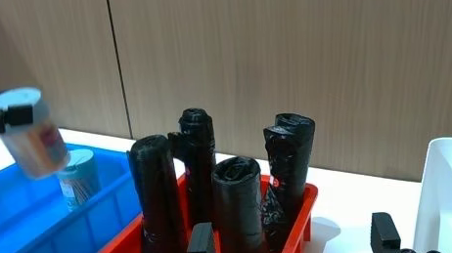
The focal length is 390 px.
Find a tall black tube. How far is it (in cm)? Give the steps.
Position in the image: (237, 174)
Opposite edges: (220, 239), (263, 235)
Span in the image = √((263 − 220)² + (239 − 235)²) = 43 px
Actual span ≈ 3.8 cm
Distance from the camera = focal length × actual span / span in the image = 390 × 3.8 / 43 = 34.5 cm
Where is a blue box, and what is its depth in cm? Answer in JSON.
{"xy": [27, 213], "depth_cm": 53.6}
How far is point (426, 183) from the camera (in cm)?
44.9
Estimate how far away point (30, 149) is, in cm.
37.3
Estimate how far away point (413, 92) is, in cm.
55.8
